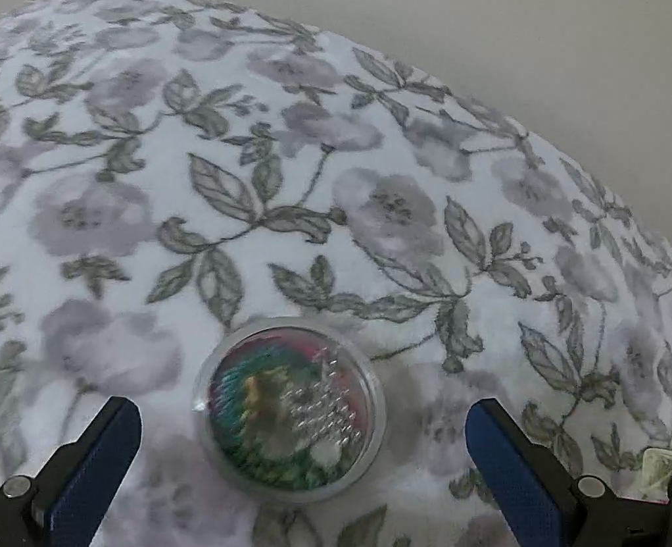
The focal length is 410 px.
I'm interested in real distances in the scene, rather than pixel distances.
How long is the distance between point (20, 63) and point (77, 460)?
1.180 ft

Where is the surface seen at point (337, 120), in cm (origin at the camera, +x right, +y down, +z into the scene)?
(0.2, -10.7, 26.9)

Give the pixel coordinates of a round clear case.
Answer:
[293, 413]

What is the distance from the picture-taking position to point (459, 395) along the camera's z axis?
0.610ft

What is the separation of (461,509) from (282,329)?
117mm

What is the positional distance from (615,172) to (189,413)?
1.398 ft

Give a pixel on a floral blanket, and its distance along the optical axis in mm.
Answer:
(237, 179), 220 mm

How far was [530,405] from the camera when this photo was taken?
0.193 metres

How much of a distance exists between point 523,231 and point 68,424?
28.7cm

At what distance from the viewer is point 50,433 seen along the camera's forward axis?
0.417 ft

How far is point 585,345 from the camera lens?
0.223 metres

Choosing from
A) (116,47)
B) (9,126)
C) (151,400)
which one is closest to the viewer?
(151,400)

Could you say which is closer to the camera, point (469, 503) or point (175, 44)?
point (469, 503)

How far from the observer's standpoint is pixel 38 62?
24.5cm

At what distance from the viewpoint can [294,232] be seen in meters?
0.211

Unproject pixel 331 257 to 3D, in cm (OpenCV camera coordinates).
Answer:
(-0.2, -0.8, 20.8)

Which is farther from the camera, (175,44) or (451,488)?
(175,44)

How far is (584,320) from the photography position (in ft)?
0.760

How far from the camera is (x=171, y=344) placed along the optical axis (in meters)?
0.164
